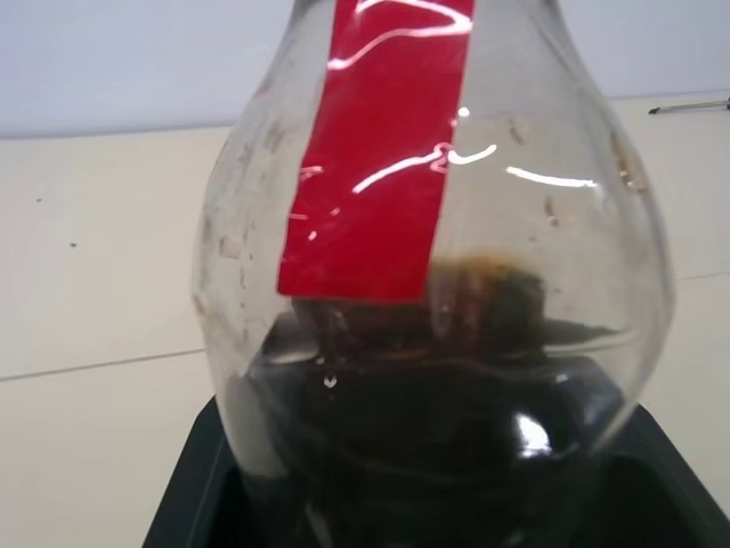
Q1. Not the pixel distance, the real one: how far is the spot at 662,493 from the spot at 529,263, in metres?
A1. About 0.121 m

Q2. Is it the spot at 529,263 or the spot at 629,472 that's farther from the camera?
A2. The spot at 529,263

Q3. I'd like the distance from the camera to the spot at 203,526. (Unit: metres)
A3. About 0.057 m

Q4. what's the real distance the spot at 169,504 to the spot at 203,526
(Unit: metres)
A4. About 0.008 m

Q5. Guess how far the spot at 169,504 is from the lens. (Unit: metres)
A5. About 0.061 m

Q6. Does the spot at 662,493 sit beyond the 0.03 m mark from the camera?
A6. Yes

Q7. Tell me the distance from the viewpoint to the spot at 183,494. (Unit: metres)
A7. About 0.061 m

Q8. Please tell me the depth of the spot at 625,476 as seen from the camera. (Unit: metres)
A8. About 0.064 m

